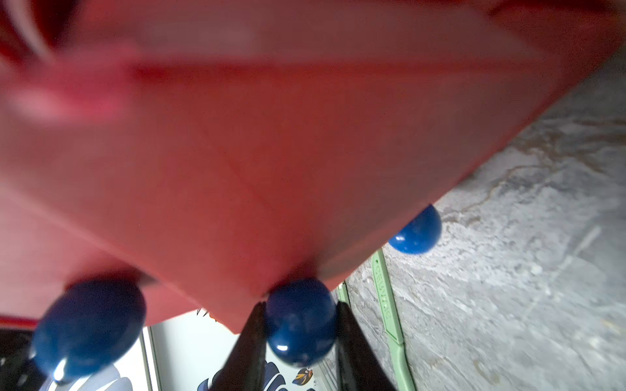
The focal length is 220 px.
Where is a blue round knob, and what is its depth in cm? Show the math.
Position in the image: (299, 322)
Endpoints: (266, 326), (336, 319)
Size in the image = √((336 − 266)² + (326 − 319)²) = 70 px
Real size ≈ 2.6 cm
Depth = focal length × real size / size in the image = 220 × 2.6 / 70 = 8.2 cm
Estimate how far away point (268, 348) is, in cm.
6.8
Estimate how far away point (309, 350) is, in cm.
7.7
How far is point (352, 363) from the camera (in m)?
0.064
